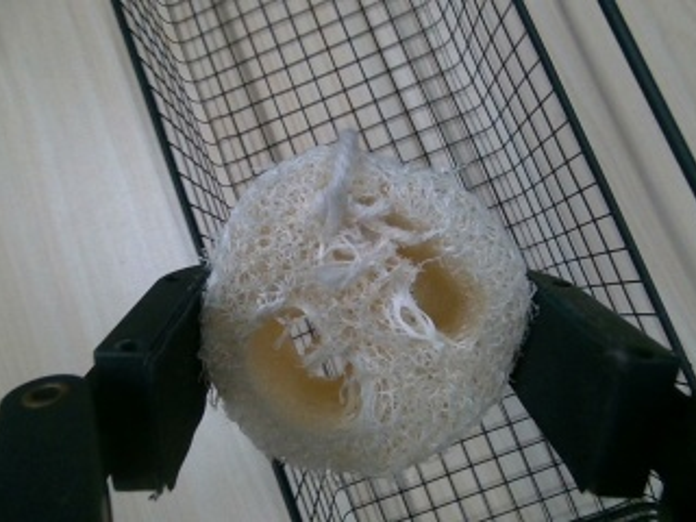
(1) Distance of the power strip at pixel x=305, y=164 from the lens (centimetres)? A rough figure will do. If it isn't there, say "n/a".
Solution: n/a
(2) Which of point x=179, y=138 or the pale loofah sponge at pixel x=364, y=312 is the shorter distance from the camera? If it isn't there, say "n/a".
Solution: pale loofah sponge at pixel x=364, y=312
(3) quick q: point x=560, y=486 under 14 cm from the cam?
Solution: no
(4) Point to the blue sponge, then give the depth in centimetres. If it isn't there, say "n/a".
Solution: n/a
